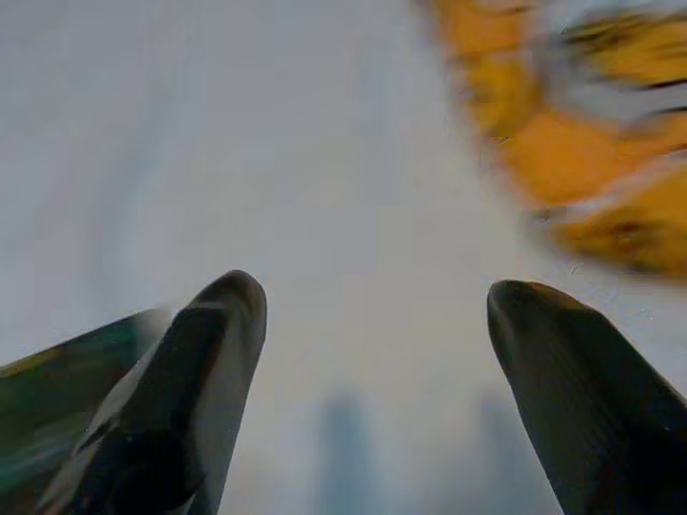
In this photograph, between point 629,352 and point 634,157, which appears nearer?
point 629,352

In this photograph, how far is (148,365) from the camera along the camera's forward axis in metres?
0.064

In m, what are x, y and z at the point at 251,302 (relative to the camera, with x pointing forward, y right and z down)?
(0.095, -0.020, 0.010)

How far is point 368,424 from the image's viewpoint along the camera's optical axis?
0.178 meters

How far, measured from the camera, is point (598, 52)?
0.314 meters

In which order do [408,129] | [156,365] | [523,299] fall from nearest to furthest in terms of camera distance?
1. [156,365]
2. [523,299]
3. [408,129]

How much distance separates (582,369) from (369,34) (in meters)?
0.397

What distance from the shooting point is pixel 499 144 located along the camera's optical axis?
269mm

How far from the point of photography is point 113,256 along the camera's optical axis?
0.256 m

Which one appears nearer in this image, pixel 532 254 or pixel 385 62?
pixel 532 254

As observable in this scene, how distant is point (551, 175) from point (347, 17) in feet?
0.945

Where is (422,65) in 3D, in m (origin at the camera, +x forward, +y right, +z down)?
(0.340, 0.061, -0.151)

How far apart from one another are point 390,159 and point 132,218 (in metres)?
0.169

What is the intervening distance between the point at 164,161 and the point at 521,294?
0.286 metres

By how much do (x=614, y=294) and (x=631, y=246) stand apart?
2.4 cm

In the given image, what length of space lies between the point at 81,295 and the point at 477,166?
0.785 ft

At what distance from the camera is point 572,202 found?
22.0cm

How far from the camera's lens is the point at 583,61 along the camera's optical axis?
12.14 inches

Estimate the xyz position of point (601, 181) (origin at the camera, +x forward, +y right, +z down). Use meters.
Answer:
(0.225, 0.133, -0.040)

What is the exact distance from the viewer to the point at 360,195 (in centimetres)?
26.4

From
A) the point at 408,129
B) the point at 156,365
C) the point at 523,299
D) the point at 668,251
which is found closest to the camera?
the point at 156,365

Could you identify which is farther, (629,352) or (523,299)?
(523,299)

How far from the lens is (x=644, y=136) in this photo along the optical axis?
24.5 centimetres
